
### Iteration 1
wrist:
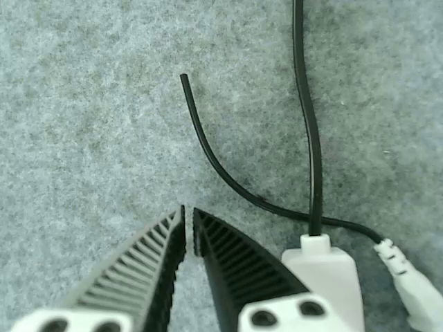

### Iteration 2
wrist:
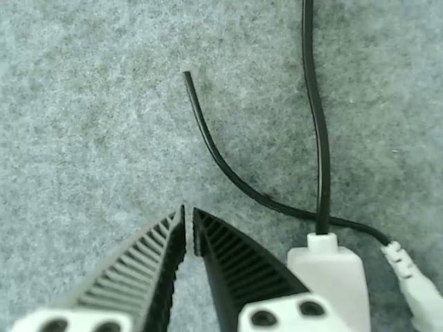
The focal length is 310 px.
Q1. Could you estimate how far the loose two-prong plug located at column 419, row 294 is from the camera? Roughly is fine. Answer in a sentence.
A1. In this image, the depth of the loose two-prong plug located at column 419, row 294 is roughly 117 millimetres.

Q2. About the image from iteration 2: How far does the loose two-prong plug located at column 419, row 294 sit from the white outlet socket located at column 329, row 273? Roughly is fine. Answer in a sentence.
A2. The segment joining the white outlet socket located at column 329, row 273 and the loose two-prong plug located at column 419, row 294 has a length of 35 millimetres.

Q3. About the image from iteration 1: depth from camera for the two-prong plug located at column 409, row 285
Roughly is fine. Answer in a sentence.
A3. The camera is separated from the two-prong plug located at column 409, row 285 by 119 millimetres.

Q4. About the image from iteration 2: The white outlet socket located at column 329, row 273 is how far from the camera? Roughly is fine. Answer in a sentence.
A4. The camera's distance to the white outlet socket located at column 329, row 273 comes out to 116 millimetres.

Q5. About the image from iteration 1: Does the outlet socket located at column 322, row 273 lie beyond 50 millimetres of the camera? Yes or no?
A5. Yes

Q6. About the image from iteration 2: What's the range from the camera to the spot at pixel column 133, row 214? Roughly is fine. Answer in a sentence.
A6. The camera's distance to the spot at pixel column 133, row 214 comes out to 143 millimetres.

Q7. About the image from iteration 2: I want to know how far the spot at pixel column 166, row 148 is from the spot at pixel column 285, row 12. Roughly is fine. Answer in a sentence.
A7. The estimated distance from the spot at pixel column 285, row 12 to the spot at pixel column 166, row 148 is 81 millimetres.

